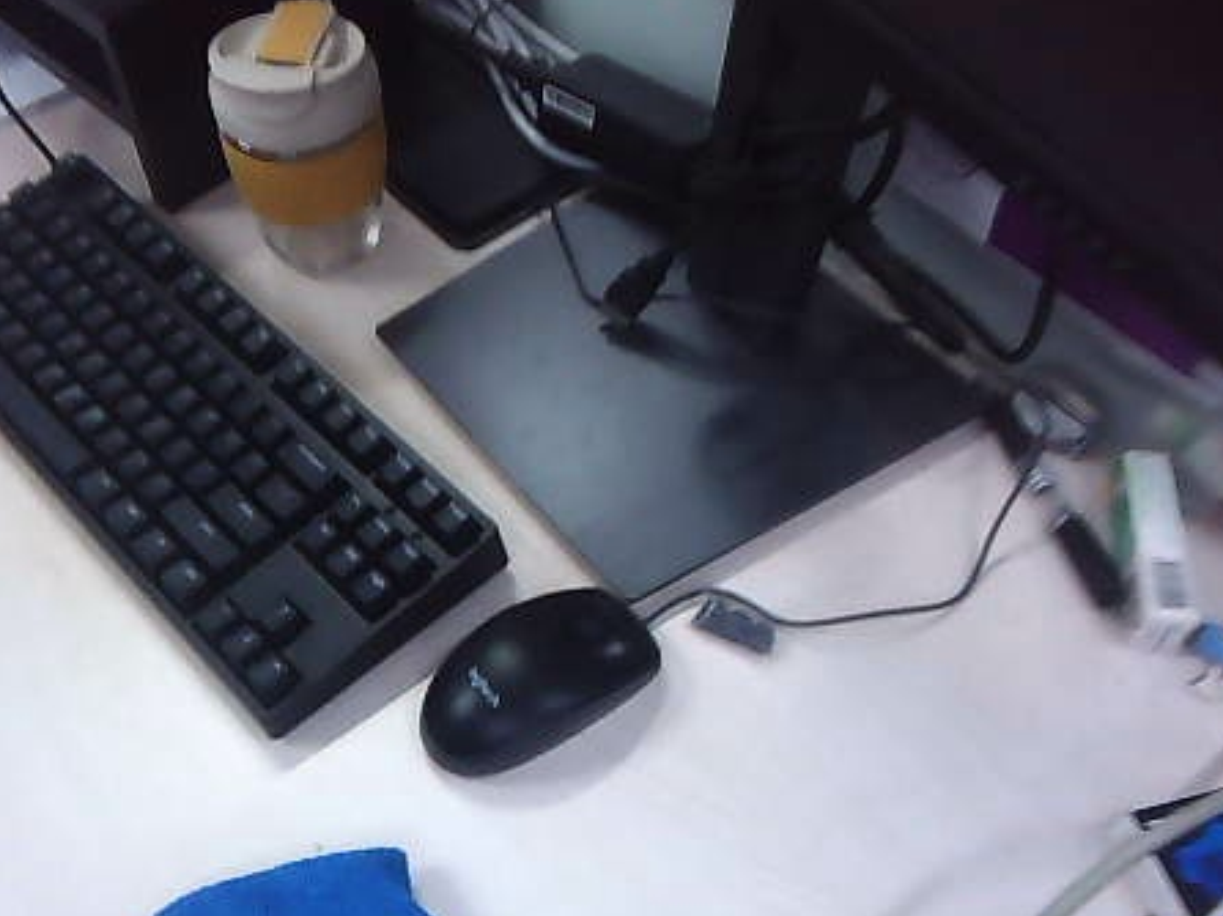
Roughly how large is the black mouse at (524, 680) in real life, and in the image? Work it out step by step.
Actual span ≈ 10.8 cm
Edge pixels: (426, 744), (632, 612)
Span in pixels = √((632 − 426)² + (744 − 612)²) = 245 px
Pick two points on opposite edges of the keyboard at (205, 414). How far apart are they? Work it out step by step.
Actual span ≈ 13.5 cm
Edge pixels: (84, 522), (289, 340)
Span in pixels = √((289 − 84)² + (522 − 340)²) = 274 px
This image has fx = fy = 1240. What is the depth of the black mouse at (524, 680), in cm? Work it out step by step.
Distance from the camera = focal length × actual span ÷ span in pixels = 1240 × 10.8 ÷ 245 = 54.7 cm
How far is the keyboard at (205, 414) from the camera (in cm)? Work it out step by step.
Distance from the camera = focal length × actual span ÷ span in pixels = 1240 × 13.5 ÷ 274 = 61.1 cm
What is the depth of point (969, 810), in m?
0.516
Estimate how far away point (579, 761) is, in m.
0.536
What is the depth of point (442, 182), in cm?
74.2
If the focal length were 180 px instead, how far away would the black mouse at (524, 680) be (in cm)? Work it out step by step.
Distance from the camera = focal length × actual span ÷ span in pixels = 180 × 10.8 ÷ 245 = 7.9 cm
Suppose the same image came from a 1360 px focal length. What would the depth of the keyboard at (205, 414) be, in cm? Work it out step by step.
Distance from the camera = focal length × actual span ÷ span in pixels = 1360 × 13.5 ÷ 274 = 67.0 cm
